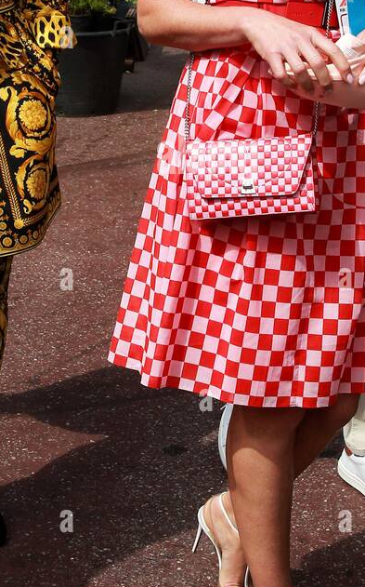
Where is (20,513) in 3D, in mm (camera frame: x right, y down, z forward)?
(-444, 601, 3772)

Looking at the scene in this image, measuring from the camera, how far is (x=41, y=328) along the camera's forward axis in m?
5.20

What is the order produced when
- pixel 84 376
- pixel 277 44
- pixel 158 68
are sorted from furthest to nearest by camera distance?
pixel 158 68
pixel 84 376
pixel 277 44

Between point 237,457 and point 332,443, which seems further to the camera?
point 332,443

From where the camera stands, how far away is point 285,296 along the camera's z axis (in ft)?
8.84

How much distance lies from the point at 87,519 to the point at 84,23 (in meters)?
5.47

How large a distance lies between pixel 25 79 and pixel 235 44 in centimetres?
104

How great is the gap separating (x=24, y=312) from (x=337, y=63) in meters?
3.10

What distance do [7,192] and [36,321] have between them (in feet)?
6.20

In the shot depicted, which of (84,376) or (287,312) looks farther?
(84,376)

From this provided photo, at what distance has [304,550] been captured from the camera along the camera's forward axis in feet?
11.8

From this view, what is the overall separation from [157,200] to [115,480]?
1423mm

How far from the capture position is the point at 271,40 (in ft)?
8.05

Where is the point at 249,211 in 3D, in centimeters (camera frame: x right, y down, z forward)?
(13, -16, 259)

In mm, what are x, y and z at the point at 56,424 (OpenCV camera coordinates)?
(-403, 417, 4362)

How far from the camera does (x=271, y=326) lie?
2.70m

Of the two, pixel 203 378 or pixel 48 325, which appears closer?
pixel 203 378

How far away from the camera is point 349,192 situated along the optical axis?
8.93 feet

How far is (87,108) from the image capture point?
890 cm

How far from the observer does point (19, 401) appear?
4.54 m

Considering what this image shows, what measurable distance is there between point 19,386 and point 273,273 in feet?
7.03

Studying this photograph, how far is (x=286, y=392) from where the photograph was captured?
2.73m

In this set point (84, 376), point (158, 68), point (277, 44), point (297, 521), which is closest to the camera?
point (277, 44)
